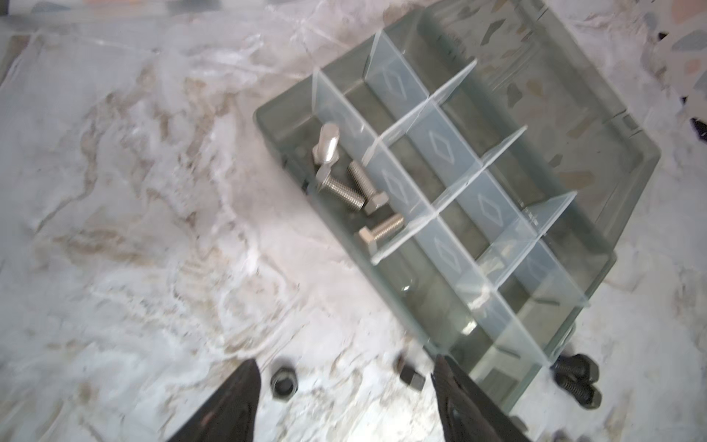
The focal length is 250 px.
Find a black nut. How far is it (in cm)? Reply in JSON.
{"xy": [284, 380], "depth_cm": 20.9}
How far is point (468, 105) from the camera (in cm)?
26.5
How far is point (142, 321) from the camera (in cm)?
20.1
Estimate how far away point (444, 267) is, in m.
0.238
